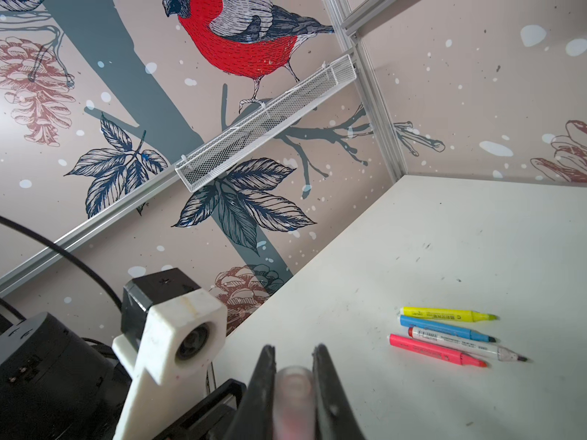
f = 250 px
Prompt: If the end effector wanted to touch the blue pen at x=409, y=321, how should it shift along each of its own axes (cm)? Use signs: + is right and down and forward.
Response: [+18.2, +22.3, +21.1]

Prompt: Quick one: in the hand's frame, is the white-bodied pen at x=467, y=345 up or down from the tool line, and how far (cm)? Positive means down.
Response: +19.6

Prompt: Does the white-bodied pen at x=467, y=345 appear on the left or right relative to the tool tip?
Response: right

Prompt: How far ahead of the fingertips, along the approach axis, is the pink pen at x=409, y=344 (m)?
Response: 0.179

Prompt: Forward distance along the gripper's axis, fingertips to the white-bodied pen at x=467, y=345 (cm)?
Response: 15.1

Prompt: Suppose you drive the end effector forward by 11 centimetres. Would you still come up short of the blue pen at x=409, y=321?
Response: yes

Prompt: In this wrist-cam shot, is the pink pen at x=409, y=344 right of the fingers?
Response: yes

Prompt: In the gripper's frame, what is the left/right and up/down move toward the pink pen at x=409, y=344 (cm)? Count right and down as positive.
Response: [+17.0, +23.0]

